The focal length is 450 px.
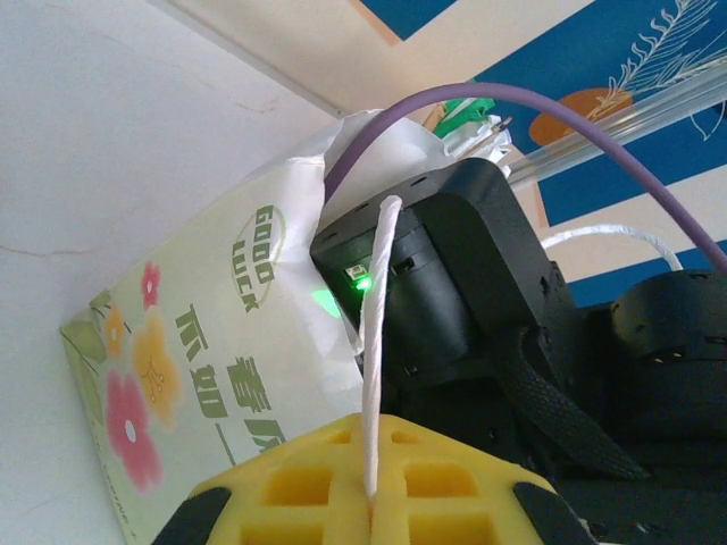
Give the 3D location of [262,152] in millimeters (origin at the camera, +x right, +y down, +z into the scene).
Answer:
(-114, -134, 503)

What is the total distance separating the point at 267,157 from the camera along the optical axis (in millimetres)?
508

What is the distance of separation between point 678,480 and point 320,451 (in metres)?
0.094

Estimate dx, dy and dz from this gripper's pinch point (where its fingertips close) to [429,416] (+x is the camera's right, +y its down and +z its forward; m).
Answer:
(0.023, 0.020, 0.075)

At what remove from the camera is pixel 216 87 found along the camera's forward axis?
479mm

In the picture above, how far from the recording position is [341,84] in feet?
2.075

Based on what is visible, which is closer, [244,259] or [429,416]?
[244,259]

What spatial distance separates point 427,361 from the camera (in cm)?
14.5

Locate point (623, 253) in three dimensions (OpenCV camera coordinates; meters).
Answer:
(0.427, -0.030, 0.732)

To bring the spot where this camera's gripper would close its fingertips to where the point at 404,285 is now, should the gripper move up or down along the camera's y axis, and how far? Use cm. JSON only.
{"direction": "up", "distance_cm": 3.1}

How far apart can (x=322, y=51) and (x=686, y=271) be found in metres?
0.537

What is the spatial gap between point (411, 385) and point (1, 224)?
30.4 cm

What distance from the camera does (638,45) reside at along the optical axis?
2.021 feet

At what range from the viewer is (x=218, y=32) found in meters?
0.530

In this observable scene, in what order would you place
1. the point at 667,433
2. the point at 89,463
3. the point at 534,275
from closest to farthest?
1. the point at 667,433
2. the point at 534,275
3. the point at 89,463

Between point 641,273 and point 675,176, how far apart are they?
16.3 centimetres

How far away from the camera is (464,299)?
141mm

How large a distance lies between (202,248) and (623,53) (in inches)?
27.67

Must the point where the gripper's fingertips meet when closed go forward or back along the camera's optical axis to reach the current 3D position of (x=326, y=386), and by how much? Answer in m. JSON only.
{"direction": "forward", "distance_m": 0.034}

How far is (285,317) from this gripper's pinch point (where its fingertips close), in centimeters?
5.0

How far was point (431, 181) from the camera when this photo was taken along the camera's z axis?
0.467 ft

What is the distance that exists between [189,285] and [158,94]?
0.340m

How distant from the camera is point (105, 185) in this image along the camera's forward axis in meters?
0.357

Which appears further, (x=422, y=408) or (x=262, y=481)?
(x=422, y=408)

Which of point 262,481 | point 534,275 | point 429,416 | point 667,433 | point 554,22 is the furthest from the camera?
point 554,22

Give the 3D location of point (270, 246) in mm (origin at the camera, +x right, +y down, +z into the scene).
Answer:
(-27, -7, 129)

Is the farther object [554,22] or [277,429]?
[554,22]
